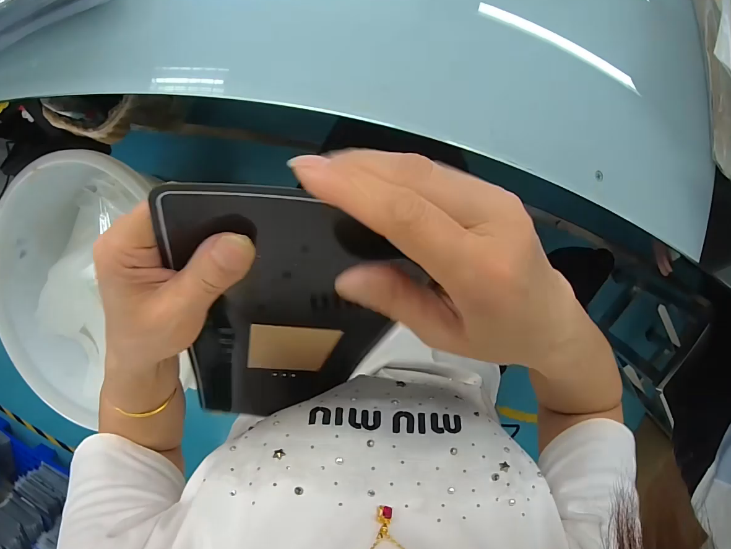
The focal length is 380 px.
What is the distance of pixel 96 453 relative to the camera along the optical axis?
0.695 ft

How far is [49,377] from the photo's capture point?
22.10 inches

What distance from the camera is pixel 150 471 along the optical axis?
23.1 centimetres

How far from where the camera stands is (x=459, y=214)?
137 mm

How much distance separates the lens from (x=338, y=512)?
18.0cm

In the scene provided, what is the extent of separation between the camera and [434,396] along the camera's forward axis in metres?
0.264

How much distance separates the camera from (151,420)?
246 mm

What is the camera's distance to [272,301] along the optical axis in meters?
0.302

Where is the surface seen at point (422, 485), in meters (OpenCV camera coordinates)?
(0.040, 0.125, 0.204)

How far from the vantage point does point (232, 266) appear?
14.8 centimetres

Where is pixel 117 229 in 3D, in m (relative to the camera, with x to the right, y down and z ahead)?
(-0.103, -0.021, 0.136)
